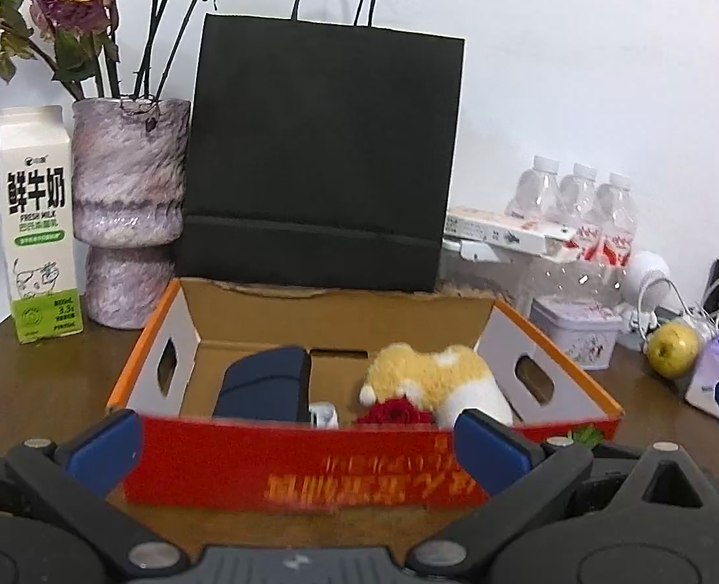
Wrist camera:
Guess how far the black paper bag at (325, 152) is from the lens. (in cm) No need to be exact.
44 cm

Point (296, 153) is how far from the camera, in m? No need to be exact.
0.44 m

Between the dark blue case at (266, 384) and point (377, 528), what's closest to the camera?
point (377, 528)

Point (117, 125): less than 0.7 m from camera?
yes

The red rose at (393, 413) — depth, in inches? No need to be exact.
14 in

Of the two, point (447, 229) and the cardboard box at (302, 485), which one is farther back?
point (447, 229)

